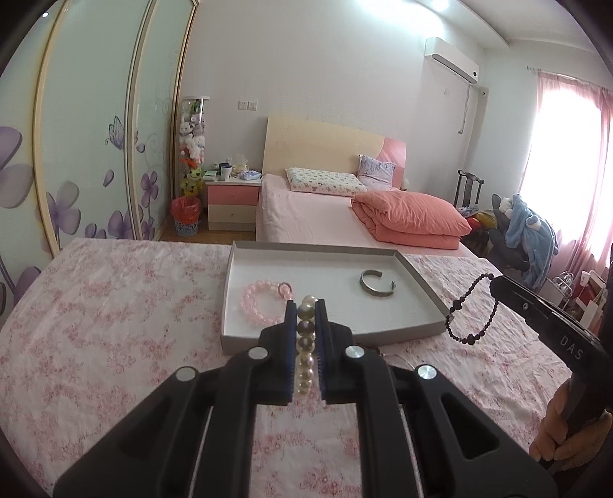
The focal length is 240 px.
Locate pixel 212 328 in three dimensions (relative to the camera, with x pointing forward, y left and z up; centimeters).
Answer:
(26.9, 11.8, -9.9)

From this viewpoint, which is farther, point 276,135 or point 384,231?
point 276,135

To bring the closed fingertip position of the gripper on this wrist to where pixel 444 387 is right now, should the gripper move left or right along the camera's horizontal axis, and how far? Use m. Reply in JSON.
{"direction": "right", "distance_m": 0.045}

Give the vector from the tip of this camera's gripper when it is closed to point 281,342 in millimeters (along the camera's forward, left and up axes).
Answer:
(-43, 9, -2)

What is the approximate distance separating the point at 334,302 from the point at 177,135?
213.5cm

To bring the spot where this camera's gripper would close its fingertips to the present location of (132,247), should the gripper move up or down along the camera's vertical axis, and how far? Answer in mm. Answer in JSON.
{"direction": "up", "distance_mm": 39}

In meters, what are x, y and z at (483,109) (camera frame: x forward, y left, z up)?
(2.043, -2.399, 1.888)

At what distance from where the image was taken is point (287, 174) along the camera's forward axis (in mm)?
2002

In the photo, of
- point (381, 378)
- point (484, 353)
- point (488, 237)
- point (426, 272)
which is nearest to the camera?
point (381, 378)

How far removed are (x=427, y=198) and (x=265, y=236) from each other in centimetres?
107.1

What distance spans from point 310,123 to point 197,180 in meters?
1.16

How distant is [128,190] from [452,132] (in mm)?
3415

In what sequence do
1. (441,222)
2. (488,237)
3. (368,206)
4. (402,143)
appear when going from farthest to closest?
(402,143), (488,237), (368,206), (441,222)

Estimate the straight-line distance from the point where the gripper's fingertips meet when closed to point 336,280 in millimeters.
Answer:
274

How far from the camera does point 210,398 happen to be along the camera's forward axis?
0.06 metres

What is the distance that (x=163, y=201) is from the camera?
5.903ft

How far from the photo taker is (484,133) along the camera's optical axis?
214.5 cm

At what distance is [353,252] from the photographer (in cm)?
45.3

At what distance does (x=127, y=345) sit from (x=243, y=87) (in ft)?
7.29

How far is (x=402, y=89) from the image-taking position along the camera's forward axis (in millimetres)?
1955

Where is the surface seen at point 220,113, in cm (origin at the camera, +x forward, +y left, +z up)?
(179.4, 77.4, 125.3)

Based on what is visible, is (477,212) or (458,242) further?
(477,212)

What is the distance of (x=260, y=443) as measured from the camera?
15.8cm

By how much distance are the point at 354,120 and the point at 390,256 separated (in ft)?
6.87

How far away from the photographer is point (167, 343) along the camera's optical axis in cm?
23.0

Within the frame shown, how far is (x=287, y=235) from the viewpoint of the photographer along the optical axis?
1198 millimetres

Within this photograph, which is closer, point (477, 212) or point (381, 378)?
point (381, 378)
